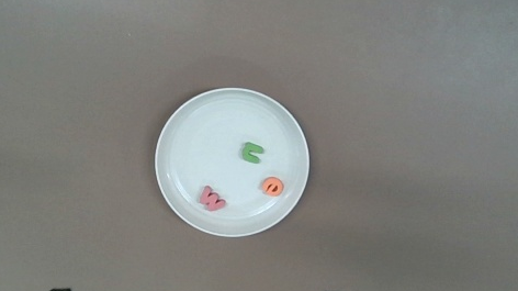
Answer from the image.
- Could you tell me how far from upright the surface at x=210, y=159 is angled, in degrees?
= 88
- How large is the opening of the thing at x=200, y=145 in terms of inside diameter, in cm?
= 18.8
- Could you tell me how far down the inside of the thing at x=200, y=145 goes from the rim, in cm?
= 1.7
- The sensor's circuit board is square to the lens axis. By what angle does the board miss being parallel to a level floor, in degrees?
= 12
